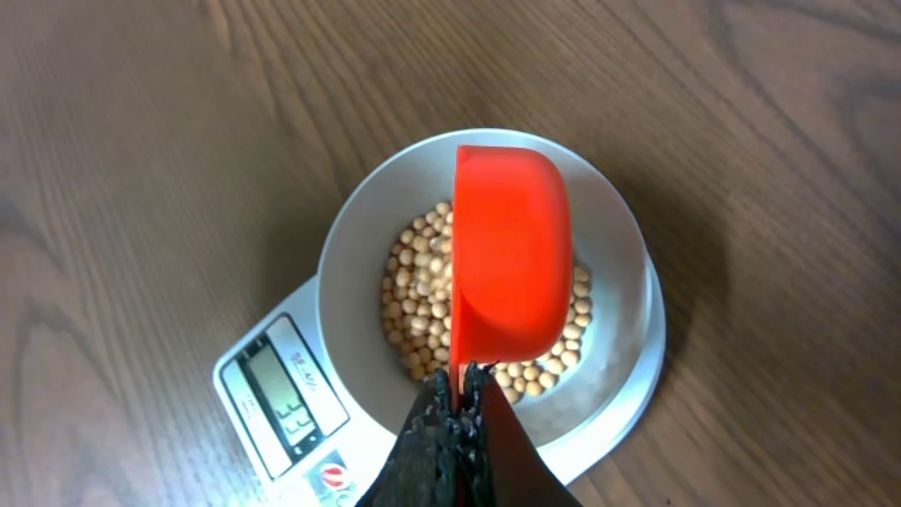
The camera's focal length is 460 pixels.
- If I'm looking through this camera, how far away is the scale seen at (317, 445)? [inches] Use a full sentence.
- Looking through the camera, the scale seen at (317, 445) is about 8.9 in away.
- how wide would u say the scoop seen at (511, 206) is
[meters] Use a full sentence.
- The span of the scoop seen at (511, 206) from edge to edge is 0.025 m.
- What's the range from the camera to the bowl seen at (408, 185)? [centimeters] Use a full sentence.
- Seen from the camera, the bowl seen at (408, 185) lies at a depth of 19.2 cm.
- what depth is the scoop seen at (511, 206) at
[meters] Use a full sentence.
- The scoop seen at (511, 206) sits 0.098 m from the camera.
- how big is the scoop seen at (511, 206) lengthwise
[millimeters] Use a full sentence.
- The estimate for the length of the scoop seen at (511, 206) is 50 mm.
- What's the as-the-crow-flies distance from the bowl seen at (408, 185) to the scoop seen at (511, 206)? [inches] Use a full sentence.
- The real-world distance between the bowl seen at (408, 185) and the scoop seen at (511, 206) is approximately 3.9 in.
